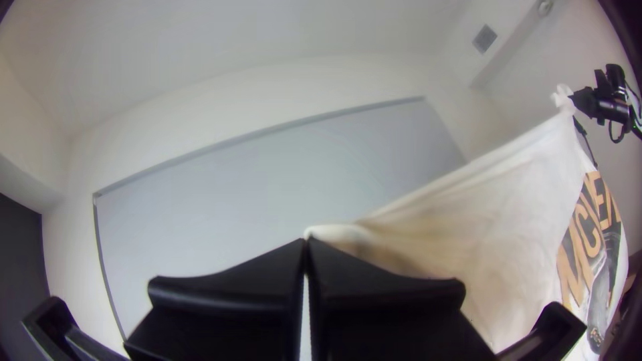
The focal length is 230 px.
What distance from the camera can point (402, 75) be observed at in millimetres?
1152

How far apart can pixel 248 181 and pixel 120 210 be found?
615mm

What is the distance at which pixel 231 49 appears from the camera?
940 mm

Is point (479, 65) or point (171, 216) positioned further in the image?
point (479, 65)

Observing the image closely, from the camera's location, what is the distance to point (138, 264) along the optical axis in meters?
0.703

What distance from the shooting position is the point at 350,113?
1.003 m

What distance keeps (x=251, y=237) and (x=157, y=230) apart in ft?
1.281

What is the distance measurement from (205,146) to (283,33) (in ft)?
2.163

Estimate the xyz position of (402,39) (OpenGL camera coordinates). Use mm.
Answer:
(619, 919, -1152)

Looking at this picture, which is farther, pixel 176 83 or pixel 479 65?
pixel 479 65

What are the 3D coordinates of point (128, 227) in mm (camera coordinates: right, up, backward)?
(-743, -179, -749)

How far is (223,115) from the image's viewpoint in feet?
3.118

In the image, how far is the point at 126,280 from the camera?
671 millimetres

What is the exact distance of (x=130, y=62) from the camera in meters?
0.743

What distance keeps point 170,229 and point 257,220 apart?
34.9 centimetres

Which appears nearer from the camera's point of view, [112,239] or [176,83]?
[112,239]

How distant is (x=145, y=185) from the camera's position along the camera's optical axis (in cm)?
82.1
